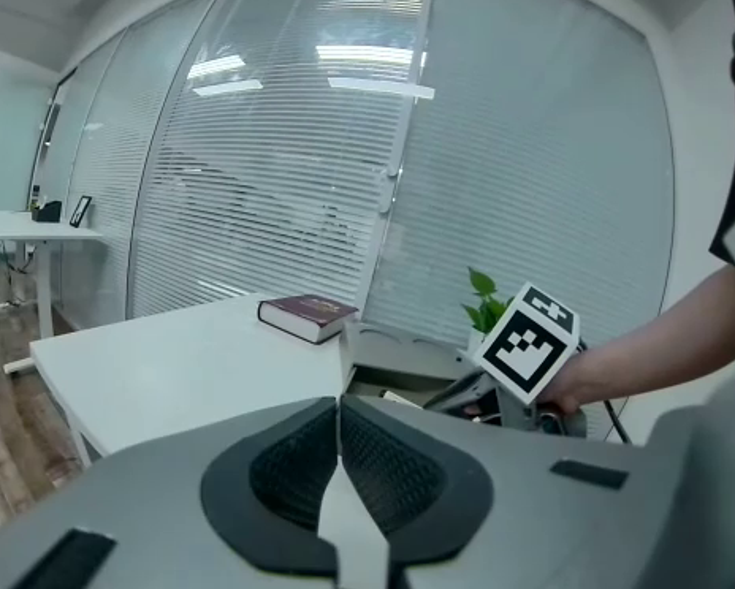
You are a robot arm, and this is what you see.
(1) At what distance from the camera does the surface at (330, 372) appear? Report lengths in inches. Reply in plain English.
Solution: The distance from the camera to the surface at (330, 372) is 14.3 inches.
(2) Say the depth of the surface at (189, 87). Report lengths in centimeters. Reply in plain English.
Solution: From the lens, the surface at (189, 87) is about 63.4 centimeters away.
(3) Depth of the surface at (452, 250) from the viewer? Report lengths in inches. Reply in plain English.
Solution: In camera coordinates, the surface at (452, 250) has a depth of 25.5 inches.
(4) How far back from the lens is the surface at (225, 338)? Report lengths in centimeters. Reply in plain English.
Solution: The distance from the camera to the surface at (225, 338) is 36.0 centimeters.
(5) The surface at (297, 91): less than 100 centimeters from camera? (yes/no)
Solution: yes
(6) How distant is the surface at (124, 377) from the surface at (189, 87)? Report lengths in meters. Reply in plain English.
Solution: From the surface at (189, 87) to the surface at (124, 377) it is 1.163 meters.
